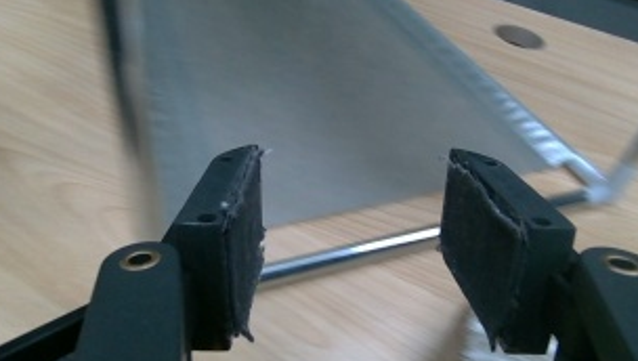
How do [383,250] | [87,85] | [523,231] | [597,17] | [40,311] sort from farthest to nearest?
[597,17] > [87,85] > [383,250] > [40,311] > [523,231]

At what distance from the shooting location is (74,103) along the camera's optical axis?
0.274 meters

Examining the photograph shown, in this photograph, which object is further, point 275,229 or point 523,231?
point 275,229

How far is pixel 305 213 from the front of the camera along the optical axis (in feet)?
0.779

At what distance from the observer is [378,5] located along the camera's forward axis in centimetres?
44.4

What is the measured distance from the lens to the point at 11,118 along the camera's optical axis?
257 millimetres

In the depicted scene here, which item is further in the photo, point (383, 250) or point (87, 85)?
point (87, 85)

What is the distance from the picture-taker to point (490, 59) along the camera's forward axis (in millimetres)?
395

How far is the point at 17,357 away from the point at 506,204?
7.9 cm

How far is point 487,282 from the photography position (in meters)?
0.082

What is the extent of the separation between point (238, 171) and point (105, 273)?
0.034 metres

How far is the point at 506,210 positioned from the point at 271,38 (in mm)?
320

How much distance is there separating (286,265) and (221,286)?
0.452ft

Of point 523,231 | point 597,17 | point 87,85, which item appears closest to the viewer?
point 523,231

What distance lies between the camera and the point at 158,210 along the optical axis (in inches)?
8.86

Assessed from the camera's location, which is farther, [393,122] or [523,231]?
[393,122]

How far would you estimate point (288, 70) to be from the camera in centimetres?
33.5

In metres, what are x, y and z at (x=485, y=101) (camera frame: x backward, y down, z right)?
(-0.343, -0.059, 0.126)

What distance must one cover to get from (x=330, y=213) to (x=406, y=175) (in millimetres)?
58

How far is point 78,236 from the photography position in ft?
0.683

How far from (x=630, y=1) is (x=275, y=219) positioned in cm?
168.1

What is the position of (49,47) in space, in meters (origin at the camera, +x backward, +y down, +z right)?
(-0.313, -0.093, -0.189)

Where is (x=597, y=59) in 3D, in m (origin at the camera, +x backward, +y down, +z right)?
(-0.430, -0.115, 0.264)
